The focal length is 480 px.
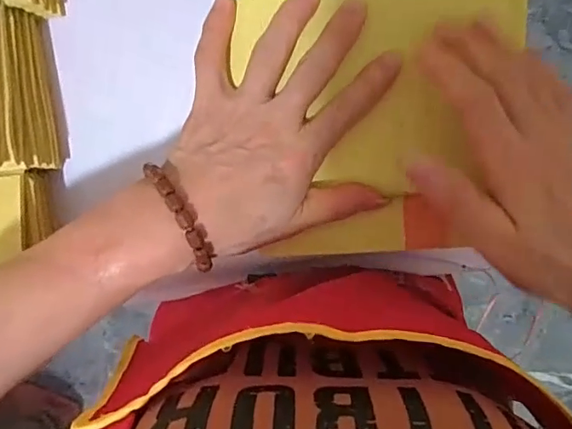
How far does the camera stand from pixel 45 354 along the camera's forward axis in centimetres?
24.0

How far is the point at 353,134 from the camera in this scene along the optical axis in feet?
0.88

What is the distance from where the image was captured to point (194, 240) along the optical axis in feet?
0.77

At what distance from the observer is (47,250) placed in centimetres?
23.9

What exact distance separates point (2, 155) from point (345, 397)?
0.29m

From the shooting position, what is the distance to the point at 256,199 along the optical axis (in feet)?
0.80

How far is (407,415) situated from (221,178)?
0.449 ft

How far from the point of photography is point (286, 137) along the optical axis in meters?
0.24

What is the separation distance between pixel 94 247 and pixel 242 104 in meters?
0.10

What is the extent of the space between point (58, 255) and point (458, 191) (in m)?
0.19

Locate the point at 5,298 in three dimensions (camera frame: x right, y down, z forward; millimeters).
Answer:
(-129, 38, 238)

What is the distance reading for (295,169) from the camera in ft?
0.81

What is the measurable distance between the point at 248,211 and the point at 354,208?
5.8 centimetres

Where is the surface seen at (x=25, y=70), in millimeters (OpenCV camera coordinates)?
(-193, -110, 371)

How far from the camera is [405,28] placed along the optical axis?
0.26 meters

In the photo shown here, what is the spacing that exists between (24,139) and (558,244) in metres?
0.36

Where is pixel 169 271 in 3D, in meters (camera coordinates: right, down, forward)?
(-0.055, 0.027, 0.241)

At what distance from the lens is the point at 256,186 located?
24.2cm
